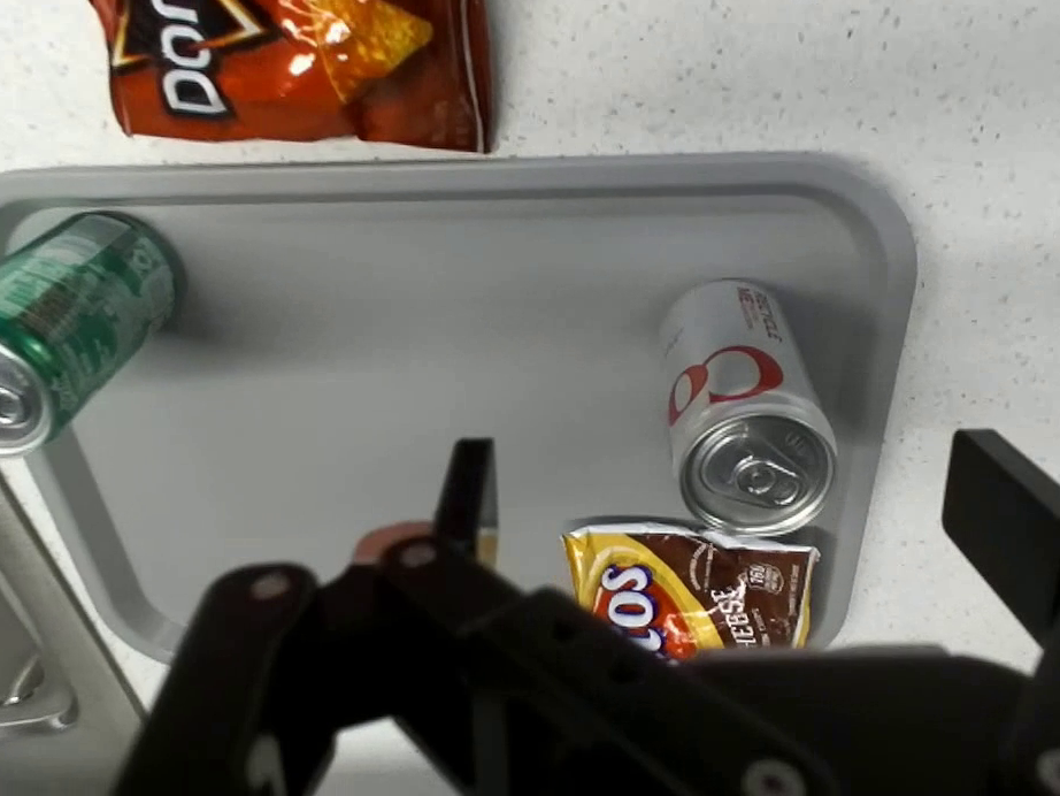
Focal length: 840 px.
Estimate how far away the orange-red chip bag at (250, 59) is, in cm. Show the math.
True size ≈ 13.1 cm
Endpoints: (109, 59), (488, 59)
Size in pixels = 488 - 109 = 379 px
Distance = focal length * true size / size in pixels = 840 * 13.1 / 379 = 29.0 cm
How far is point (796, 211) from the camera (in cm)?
34.7
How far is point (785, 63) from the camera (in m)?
0.317
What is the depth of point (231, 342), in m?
0.393
